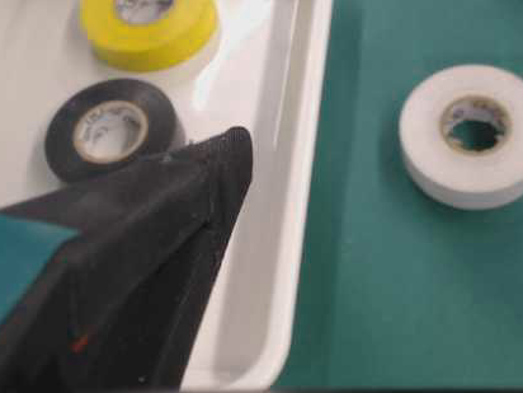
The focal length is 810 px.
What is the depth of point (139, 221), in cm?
11.2
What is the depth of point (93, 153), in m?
0.41
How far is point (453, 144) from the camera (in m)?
0.40
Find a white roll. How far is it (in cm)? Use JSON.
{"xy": [461, 177], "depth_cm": 39.1}
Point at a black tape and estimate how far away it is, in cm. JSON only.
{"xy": [131, 102], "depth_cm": 41.9}
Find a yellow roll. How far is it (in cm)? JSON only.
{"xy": [147, 13], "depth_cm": 45.7}
